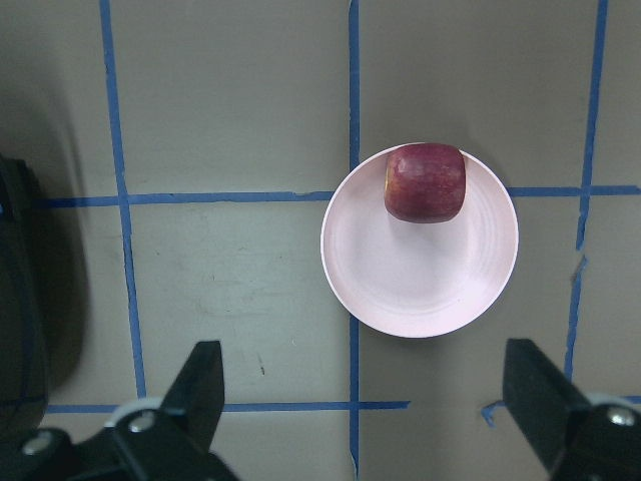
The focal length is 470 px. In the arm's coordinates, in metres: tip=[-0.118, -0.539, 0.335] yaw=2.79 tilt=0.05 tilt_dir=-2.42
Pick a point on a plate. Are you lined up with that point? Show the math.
Plate: pixel (413, 280)
Going straight down, the gripper lands at: (340, 224)
Error right in the image ≈ 0.077 m
Error up in the image ≈ -0.063 m
Image right, in the arm's axes = (cos(yaw), sin(yaw)) = (cos(2.79), sin(2.79)) = (-0.939, 0.344)
Image up, in the arm's axes = (-sin(yaw), cos(yaw)) = (-0.344, -0.939)
Move = error right × image right + error up × image up = 0.077 × (-0.939, 0.344) + (-0.063) × (-0.344, -0.939) = (-0.051, 0.086) m
Goal = tip + move = (-0.118, -0.539) + (-0.051, 0.086) = (-0.169, -0.453) m
Length of the move = √((-0.051)² + 0.086²) = 0.100 m
Lined up (within 0.02 m)? 0.100 ≥ 0.02, so no
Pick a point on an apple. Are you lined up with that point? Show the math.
Apple: pixel (426, 172)
Going straight down, the gripper lands at: (340, 224)
Error right in the image ≈ 0.073 m
Error up in the image ≈ 0.052 m
Image right, in the arm's axes = (cos(yaw), sin(yaw)) = (cos(2.79), sin(2.79)) = (-0.939, 0.344)
Image up, in the arm's axes = (-sin(yaw), cos(yaw)) = (-0.344, -0.939)
Move = error right × image right + error up × image up = 0.073 × (-0.939, 0.344) + 0.052 × (-0.344, -0.939) = (-0.086, -0.024) m
Goal = tip + move = (-0.118, -0.539) + (-0.086, -0.024) = (-0.204, -0.563) m
Length of the move = √((-0.086)² + (-0.024)²) = 0.089 m
Lined up (within 0.02 m)? 0.089 ≥ 0.02, so no
